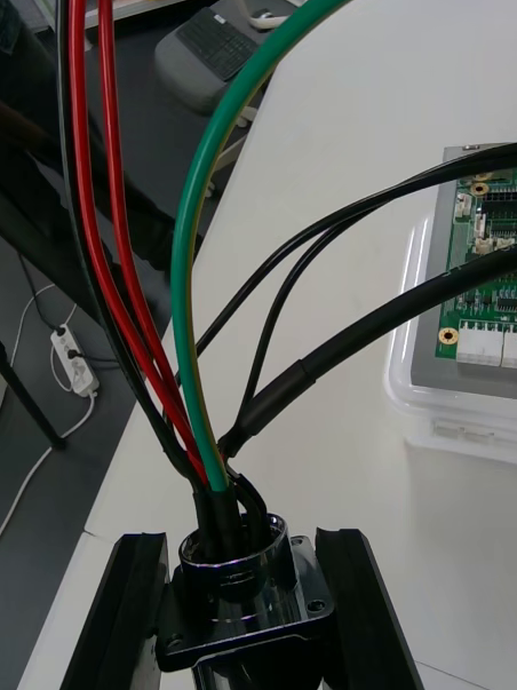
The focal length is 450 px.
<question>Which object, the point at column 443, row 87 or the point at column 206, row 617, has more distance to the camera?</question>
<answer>point at column 443, row 87</answer>
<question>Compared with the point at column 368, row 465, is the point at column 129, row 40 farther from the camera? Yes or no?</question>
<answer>yes</answer>
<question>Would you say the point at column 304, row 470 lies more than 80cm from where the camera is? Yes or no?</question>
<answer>no</answer>
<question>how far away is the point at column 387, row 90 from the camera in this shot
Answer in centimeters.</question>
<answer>54.9</answer>
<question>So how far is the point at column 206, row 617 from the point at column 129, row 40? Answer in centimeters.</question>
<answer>316.6</answer>
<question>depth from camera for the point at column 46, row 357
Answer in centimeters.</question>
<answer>156.2</answer>
